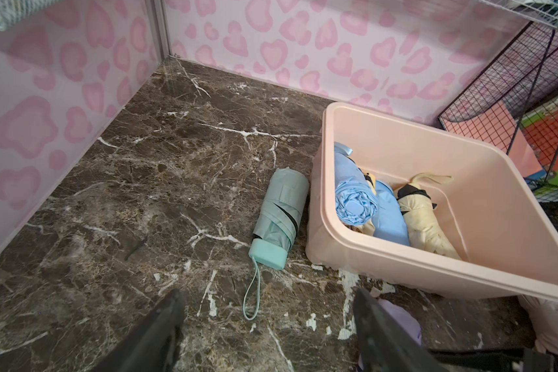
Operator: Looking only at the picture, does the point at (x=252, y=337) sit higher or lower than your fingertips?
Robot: lower
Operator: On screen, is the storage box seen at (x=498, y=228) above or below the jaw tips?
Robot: above
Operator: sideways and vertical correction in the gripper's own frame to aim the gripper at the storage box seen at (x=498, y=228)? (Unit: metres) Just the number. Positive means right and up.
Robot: [0.330, -0.116]
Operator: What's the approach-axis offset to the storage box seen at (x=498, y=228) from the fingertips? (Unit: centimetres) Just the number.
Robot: 18.4
